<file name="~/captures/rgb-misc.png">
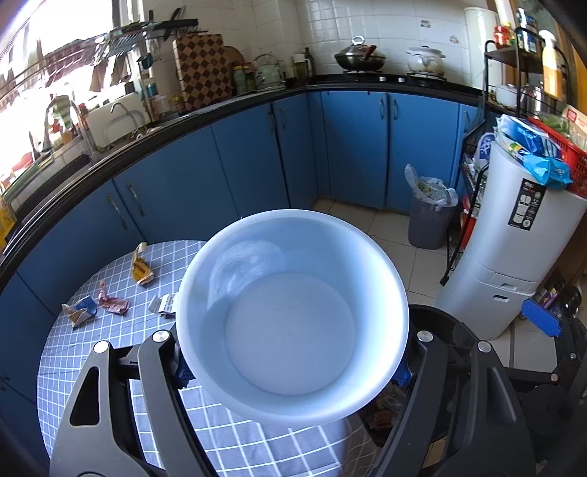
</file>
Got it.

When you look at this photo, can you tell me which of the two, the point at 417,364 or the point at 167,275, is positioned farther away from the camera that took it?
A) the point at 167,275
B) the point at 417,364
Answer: A
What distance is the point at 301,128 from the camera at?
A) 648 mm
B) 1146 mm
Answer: B
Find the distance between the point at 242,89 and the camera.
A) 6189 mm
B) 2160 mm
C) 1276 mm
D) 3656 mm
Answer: C
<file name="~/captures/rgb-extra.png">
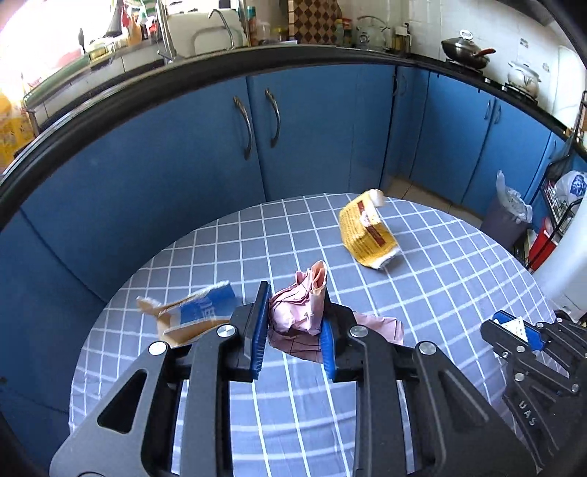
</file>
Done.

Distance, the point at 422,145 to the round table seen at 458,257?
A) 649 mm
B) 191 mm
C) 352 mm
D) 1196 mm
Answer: D
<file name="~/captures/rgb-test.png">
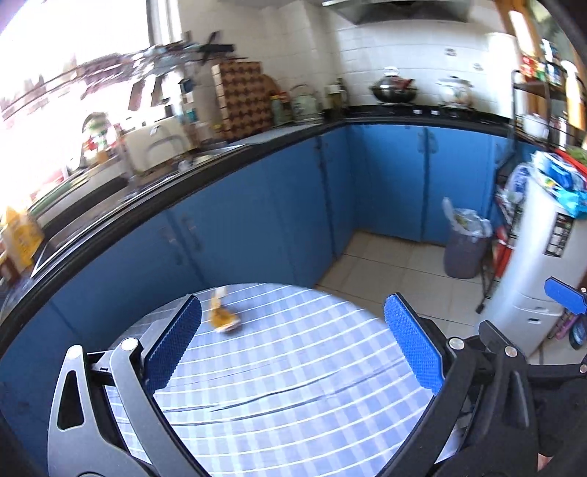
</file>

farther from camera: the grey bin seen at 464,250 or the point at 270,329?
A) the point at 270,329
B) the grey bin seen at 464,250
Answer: B
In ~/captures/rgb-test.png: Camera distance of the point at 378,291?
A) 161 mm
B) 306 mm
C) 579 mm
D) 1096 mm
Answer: D
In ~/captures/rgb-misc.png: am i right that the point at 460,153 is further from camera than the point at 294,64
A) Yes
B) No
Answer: B
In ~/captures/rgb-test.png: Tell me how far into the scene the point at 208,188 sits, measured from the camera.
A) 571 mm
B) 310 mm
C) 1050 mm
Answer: A
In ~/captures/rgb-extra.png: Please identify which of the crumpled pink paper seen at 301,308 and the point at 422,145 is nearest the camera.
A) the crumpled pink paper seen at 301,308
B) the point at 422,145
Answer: A
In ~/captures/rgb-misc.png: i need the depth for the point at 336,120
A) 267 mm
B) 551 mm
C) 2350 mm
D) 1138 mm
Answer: D
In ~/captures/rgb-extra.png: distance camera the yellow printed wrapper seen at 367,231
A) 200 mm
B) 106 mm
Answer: A
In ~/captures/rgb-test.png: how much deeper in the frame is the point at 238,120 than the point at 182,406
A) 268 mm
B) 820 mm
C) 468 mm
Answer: B
